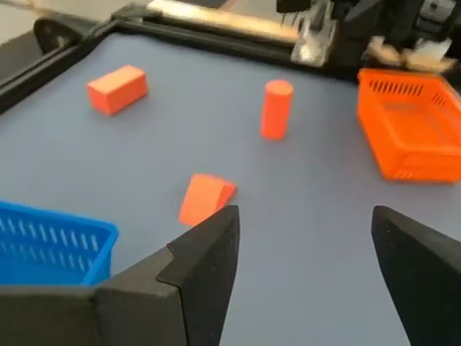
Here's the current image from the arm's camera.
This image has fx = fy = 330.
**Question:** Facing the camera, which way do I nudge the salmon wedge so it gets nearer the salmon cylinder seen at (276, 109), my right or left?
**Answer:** left

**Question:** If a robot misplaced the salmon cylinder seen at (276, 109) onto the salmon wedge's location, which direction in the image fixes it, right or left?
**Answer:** right

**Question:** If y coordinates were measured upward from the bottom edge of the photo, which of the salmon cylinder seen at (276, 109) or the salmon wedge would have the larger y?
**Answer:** the salmon cylinder

